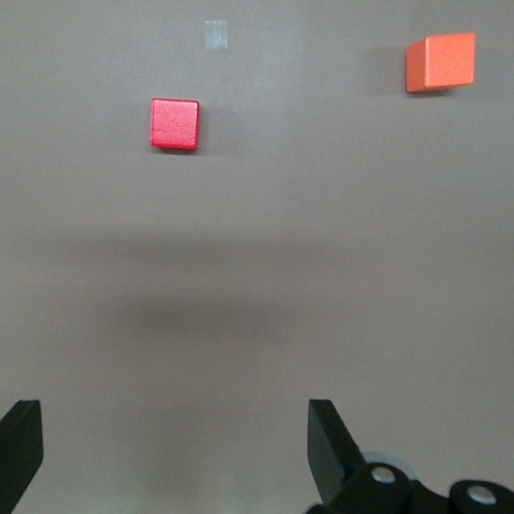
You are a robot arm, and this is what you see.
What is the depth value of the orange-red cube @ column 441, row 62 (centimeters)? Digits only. 45.6
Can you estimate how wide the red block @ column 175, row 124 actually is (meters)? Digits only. 0.052
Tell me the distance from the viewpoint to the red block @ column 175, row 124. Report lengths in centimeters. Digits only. 47.1
